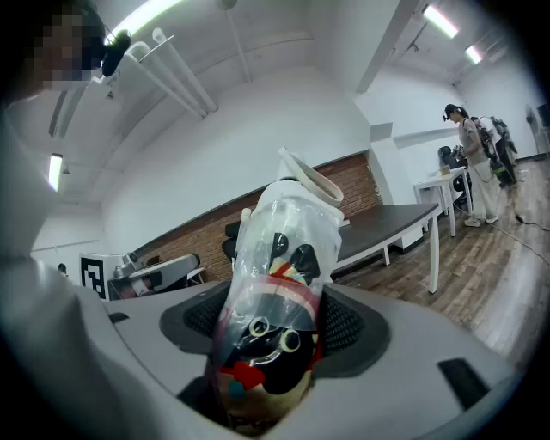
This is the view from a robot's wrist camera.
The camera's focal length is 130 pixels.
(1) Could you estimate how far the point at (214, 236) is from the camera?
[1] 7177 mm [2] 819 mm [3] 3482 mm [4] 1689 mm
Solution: 4
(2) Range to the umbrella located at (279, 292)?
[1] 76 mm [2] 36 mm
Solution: 1
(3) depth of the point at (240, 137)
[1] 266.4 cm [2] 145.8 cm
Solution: 2
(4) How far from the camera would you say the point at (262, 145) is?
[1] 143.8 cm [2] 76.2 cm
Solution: 1
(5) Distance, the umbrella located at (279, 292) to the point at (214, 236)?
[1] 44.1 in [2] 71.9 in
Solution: 2
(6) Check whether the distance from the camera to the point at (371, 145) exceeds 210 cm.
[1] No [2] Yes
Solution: 1
